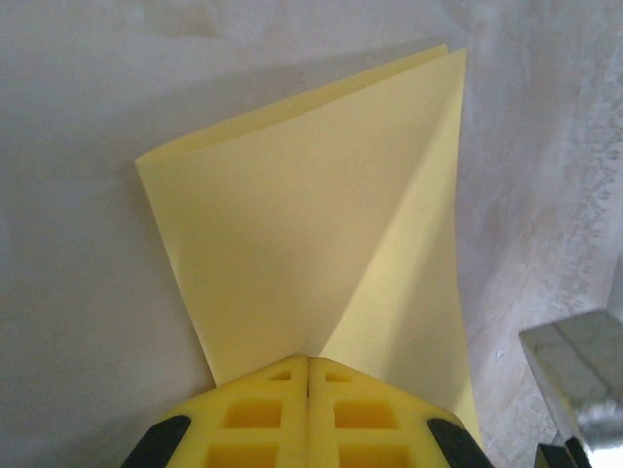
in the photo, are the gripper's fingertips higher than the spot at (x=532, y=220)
No.
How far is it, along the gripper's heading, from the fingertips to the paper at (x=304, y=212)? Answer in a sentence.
Along the tool axis, the paper at (x=304, y=212) sits beyond the tool tip by 0.8 centimetres.
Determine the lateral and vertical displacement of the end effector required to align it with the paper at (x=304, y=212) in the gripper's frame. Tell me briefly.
You'd move 0.1 centimetres left and 4.0 centimetres up.
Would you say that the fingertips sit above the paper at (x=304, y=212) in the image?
No.
